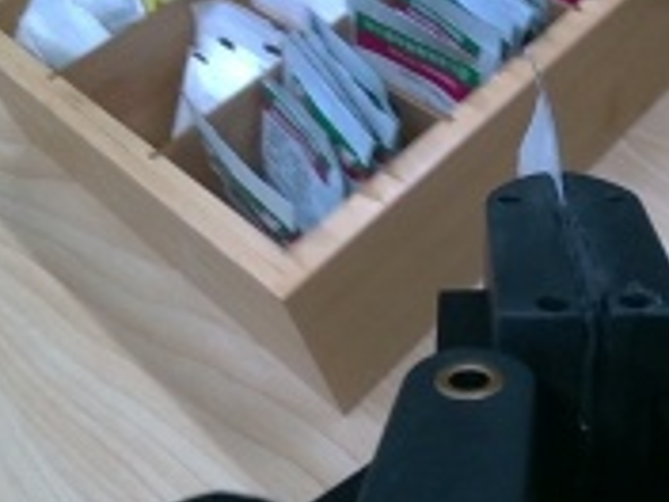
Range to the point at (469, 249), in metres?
I'd estimate 0.297 m.

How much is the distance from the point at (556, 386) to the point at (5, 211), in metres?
About 0.364 m.

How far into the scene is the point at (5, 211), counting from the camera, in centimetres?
The camera is 40.1 cm from the point at (5, 211).

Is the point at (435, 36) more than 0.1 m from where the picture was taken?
yes

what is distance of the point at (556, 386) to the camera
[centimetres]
Looks like 7.8 cm.

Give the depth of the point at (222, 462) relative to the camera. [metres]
Its depth is about 0.299 m.

